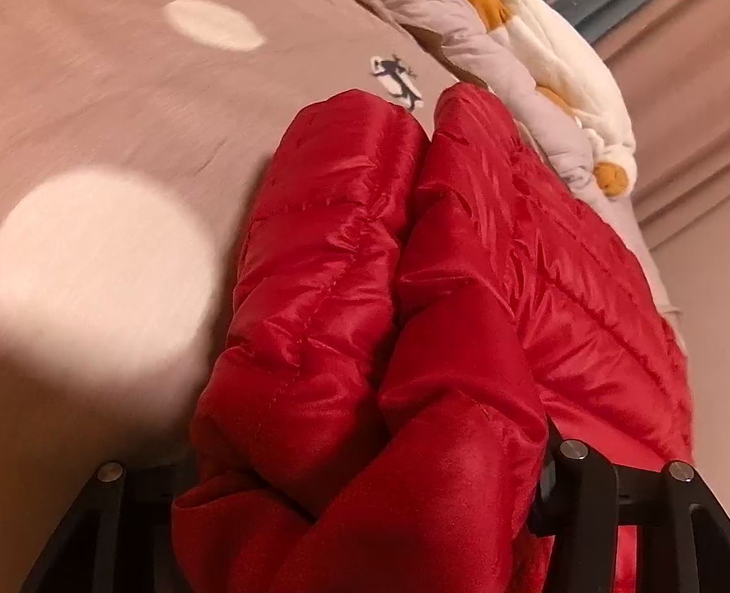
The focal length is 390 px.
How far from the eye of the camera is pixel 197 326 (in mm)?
98

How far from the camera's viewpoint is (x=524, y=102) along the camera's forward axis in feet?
1.418

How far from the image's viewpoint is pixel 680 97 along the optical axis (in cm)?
87.1

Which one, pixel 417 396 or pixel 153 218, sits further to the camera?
pixel 153 218

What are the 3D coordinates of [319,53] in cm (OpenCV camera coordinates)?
(-3.6, -17.1, 23.2)

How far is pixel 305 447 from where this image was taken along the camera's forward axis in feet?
0.217

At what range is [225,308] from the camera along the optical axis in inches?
4.17

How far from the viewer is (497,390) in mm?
66

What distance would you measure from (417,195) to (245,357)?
69 mm

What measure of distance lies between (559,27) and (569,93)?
14.0 centimetres

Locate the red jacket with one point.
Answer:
[397,349]

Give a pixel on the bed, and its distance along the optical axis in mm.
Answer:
(85, 130), 94 mm

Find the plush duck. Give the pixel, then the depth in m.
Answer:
(559, 55), 0.539 m

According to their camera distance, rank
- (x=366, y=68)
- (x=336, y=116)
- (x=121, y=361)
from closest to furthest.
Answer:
1. (x=121, y=361)
2. (x=336, y=116)
3. (x=366, y=68)

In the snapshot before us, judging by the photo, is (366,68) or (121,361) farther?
(366,68)

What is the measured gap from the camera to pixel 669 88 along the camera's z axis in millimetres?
875

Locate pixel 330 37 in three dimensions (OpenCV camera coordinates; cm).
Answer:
(-3.2, -21.1, 26.2)

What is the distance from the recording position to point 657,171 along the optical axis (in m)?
1.084

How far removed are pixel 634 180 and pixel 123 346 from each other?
37.38 inches

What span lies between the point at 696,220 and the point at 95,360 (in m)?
1.827
